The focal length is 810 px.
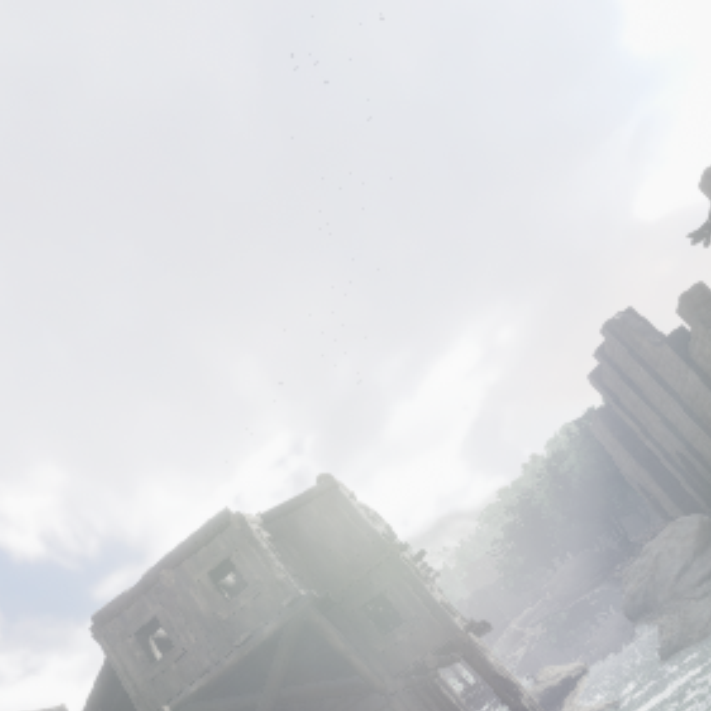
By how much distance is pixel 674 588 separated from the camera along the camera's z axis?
34.6 meters

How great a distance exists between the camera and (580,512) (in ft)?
247

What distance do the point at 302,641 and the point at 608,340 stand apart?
33593 millimetres

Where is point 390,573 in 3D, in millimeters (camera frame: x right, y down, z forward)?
(932, 5826, 20627)

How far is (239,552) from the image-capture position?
19.3 meters

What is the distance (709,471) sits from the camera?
47655 millimetres

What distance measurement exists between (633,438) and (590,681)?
28.1 m

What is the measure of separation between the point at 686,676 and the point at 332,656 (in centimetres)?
1097

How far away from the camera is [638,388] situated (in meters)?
50.3

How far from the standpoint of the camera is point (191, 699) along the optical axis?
18160 millimetres

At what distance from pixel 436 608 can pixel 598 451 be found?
2047 inches

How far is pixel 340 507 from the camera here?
2159 cm

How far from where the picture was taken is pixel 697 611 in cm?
3319

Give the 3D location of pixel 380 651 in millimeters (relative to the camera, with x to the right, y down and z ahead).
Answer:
(649, 7682, 19799)

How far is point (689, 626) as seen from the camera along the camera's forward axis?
31022 millimetres

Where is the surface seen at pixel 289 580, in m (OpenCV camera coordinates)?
(-1.58, 5.50, 18.80)

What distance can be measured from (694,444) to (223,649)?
3761 cm

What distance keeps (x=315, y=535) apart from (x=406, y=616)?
3324mm
